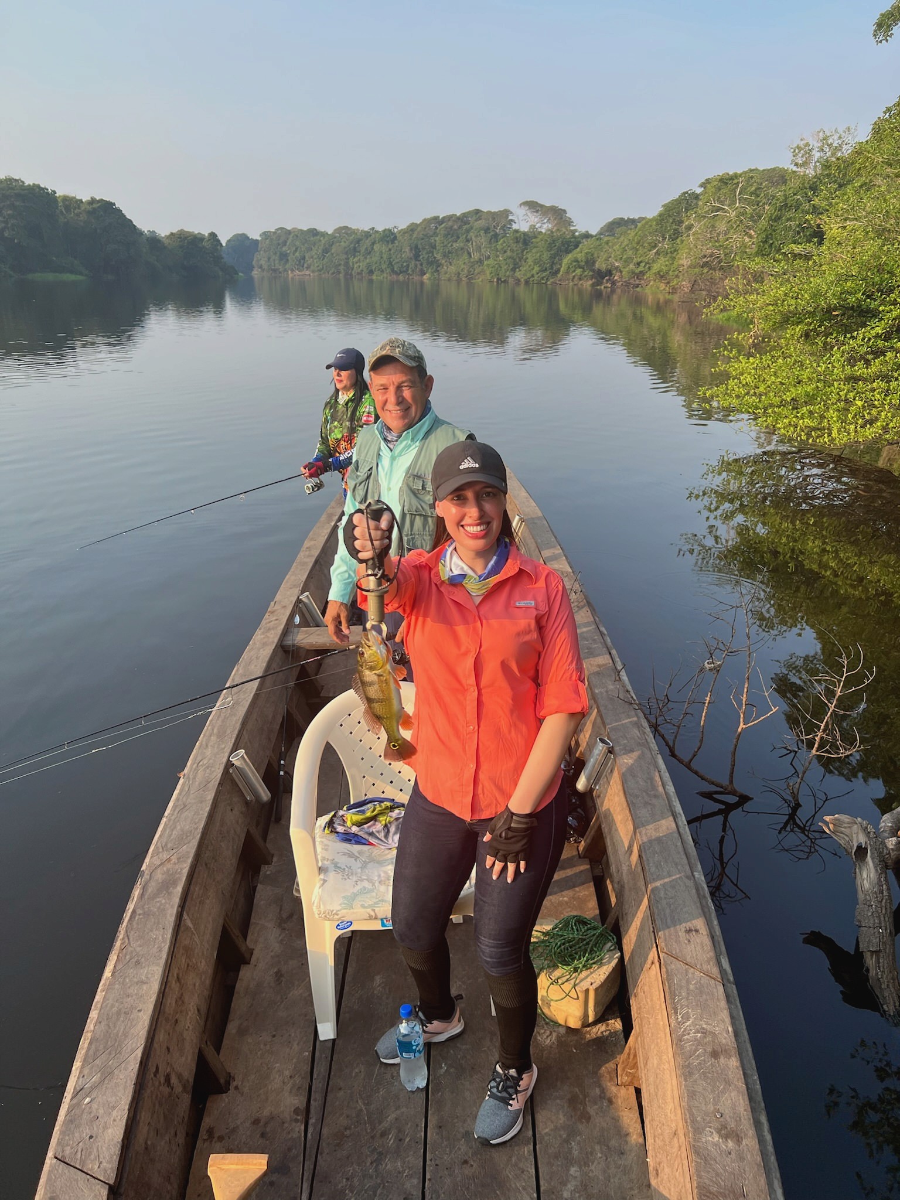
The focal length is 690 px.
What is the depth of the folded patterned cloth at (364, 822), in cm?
309.8
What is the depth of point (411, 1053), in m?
2.71
